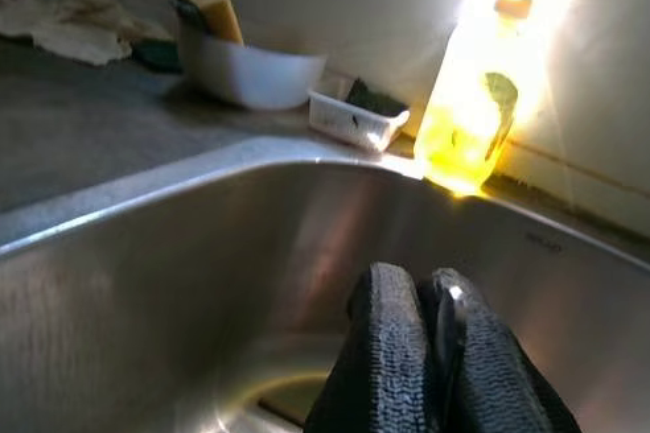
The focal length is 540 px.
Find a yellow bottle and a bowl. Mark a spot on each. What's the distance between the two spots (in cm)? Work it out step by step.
Yellow bottle: at (467, 123), depth ~ 41.4 cm
Bowl: at (250, 77), depth ~ 42.5 cm
Offset across the image ~ 17.4 cm
Depth offset = 42.5 - 41.4 = 1.1 cm
Straight-line distance = sqrt(offset across the image**2 + depth offset**2) = sqrt(17.4**2 + 1.1**2) = 17.4 cm
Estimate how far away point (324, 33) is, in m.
0.498
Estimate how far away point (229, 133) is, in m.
0.396
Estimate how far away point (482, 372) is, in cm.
6.7
